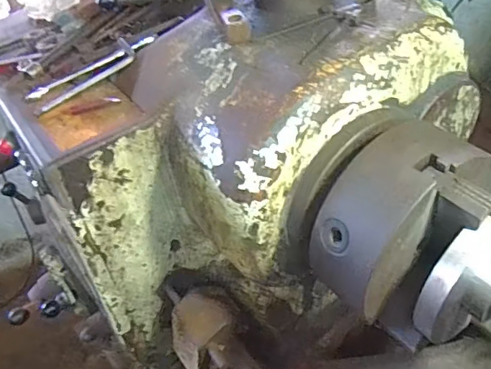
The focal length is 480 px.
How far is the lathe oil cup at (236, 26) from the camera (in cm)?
58.0
